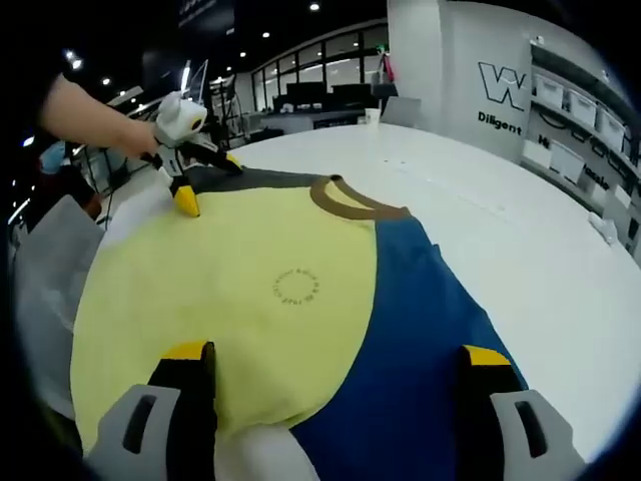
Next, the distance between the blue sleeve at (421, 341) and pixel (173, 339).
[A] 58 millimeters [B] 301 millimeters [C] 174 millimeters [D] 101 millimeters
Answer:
C
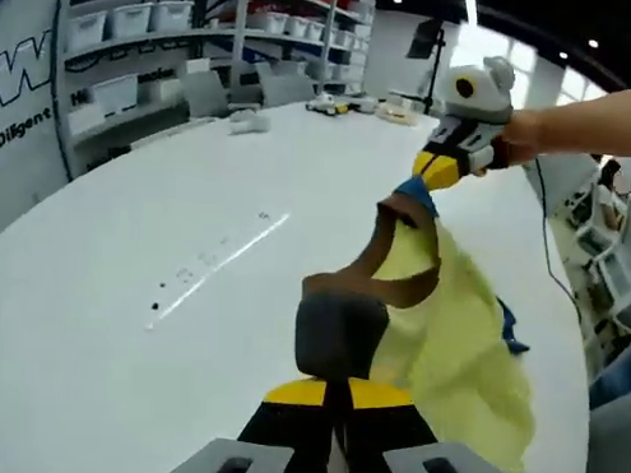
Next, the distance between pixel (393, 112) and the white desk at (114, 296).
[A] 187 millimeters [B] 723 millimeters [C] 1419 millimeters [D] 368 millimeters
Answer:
C
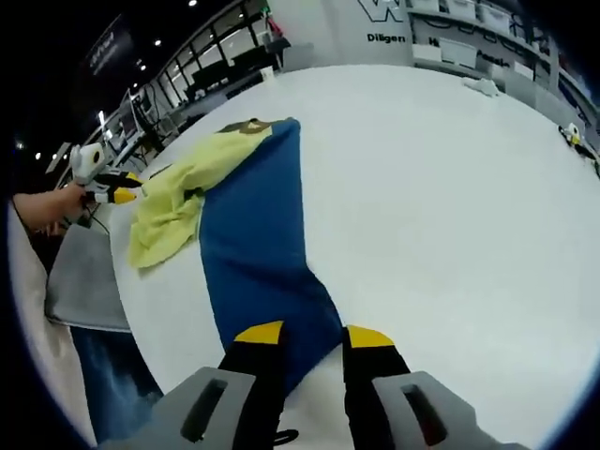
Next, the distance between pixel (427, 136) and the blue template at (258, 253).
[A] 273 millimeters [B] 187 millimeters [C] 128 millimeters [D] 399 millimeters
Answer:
A
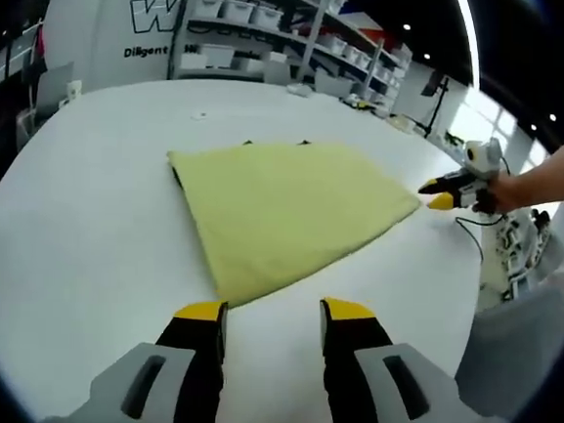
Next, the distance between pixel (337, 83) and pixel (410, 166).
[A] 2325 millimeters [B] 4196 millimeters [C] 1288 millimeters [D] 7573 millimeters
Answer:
C
